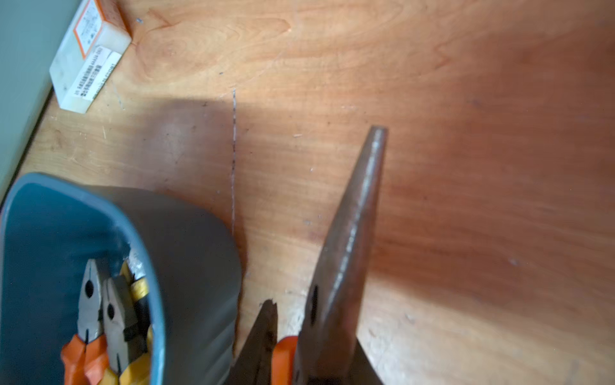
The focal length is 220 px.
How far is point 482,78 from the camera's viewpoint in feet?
0.312

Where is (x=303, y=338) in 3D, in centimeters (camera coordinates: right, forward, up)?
(0.1, 6.8, -4.4)

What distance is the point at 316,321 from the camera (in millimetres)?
69

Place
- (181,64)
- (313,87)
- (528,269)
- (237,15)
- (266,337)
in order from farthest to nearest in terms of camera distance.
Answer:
(181,64) → (237,15) → (313,87) → (528,269) → (266,337)

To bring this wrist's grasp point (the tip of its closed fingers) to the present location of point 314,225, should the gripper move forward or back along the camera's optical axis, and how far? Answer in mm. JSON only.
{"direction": "forward", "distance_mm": 32}

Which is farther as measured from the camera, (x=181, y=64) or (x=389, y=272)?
(x=181, y=64)

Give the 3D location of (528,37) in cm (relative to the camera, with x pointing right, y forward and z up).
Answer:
(9.4, 8.9, 5.8)

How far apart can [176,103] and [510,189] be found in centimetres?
21.5

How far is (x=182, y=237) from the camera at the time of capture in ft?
0.350

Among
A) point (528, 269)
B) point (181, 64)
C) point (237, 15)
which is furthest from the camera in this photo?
point (181, 64)

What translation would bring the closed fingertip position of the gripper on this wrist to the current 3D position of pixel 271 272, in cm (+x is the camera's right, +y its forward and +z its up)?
(-2.0, 4.4, 0.0)

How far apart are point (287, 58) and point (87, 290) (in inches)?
8.85

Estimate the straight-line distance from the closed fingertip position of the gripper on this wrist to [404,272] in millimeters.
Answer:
53

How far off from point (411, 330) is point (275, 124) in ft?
0.422

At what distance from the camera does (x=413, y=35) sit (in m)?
0.105

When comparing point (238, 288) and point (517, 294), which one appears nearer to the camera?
point (517, 294)

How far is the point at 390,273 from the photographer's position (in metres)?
0.110

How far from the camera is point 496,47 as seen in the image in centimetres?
9.3

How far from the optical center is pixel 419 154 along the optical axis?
0.104 metres

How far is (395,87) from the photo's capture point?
0.109 m

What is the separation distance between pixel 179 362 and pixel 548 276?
0.516 feet

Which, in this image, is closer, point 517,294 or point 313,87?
point 517,294

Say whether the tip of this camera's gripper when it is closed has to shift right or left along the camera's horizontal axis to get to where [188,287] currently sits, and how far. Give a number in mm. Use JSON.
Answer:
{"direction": "left", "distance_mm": 52}

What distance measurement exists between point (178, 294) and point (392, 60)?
14.4 centimetres

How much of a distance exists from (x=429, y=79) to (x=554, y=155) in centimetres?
5.7

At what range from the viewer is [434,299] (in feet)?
0.336

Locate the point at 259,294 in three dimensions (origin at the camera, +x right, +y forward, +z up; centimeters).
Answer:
(-2.8, 14.3, -6.6)
